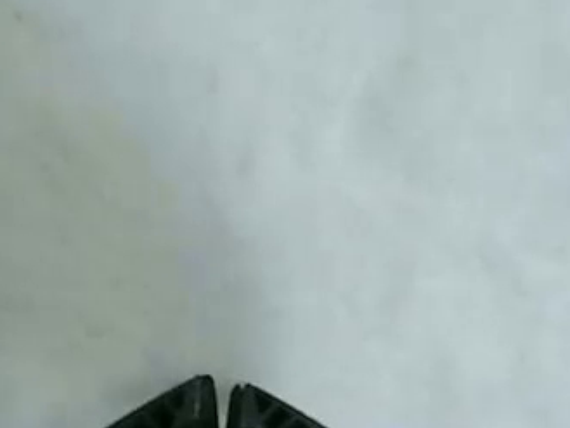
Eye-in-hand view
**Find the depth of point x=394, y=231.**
112 mm.

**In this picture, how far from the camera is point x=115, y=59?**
106 mm.

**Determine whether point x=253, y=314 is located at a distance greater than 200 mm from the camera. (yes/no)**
No.

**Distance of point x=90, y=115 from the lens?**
108 mm.

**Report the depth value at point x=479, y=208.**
111 mm.

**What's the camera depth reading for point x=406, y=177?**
110 mm.

